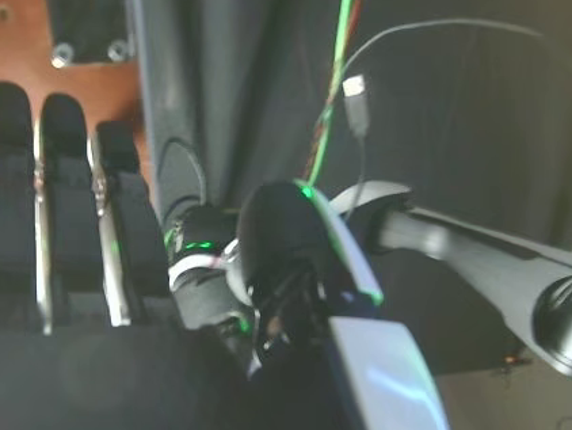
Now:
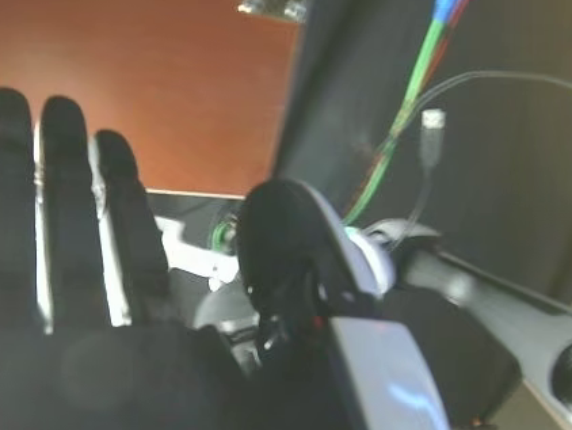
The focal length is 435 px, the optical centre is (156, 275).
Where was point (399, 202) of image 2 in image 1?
[379, 155]
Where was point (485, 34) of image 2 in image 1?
out of view
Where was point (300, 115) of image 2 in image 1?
[258, 88]
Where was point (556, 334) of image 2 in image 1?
[533, 279]
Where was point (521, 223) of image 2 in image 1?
[515, 151]
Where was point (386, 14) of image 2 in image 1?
out of view
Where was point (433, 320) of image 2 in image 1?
[440, 266]
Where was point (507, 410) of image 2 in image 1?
hidden
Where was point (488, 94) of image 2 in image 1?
[452, 25]
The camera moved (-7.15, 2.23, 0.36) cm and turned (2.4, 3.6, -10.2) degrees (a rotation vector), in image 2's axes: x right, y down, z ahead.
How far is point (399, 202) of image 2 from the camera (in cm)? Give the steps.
In image 1: (379, 155)
Lens distortion: small
With the camera's turn undone = (379, 155) rotated by (-2.4, -3.6, 10.2) degrees = (359, 215)
Disparity in x = 359 - 399 = -40 px
Pixels from centre = 359 - 156 = 203 px
Depth = (focal length × move right - pixels from centre × move ahead) / disparity = (435 × (-7.15) - 203 × 0.36) / (-40) = (-3110.25 - 73.08) / (-40) = -3183.33 / (-40) = 79.6 cm
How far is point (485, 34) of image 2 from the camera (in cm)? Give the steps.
In image 1: out of view, so can't triangulate
Depth by eye ≈ 65.7 cm
